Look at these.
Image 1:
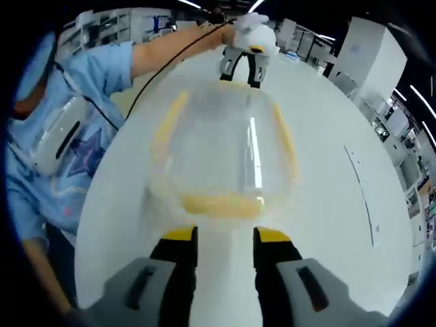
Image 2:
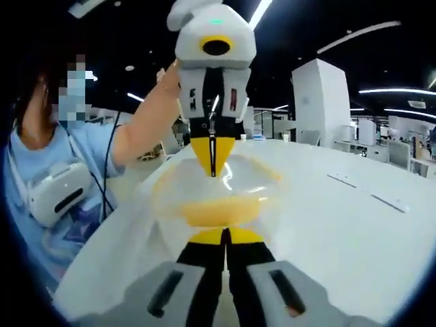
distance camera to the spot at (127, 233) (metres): 0.158
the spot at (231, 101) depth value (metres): 0.147
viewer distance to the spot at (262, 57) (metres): 2.709
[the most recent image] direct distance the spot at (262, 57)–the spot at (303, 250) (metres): 3.840
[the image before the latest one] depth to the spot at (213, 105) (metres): 0.296
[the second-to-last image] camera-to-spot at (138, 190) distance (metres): 0.168
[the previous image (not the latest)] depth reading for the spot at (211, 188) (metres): 0.187
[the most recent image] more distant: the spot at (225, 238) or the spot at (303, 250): spot at (303, 250)
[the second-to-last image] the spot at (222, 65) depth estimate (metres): 0.228
